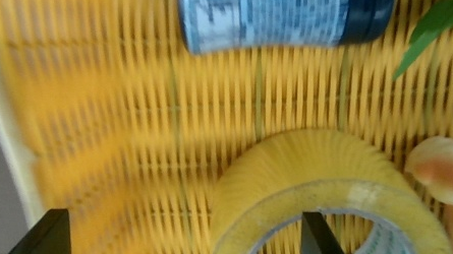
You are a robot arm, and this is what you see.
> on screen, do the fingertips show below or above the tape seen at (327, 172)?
Below
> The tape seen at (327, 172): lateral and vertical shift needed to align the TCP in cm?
6.0 centimeters right, 1.8 centimeters up
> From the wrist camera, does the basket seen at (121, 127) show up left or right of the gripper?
Left
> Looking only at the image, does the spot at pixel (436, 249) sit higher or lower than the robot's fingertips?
Lower
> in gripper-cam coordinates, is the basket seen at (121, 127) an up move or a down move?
Up
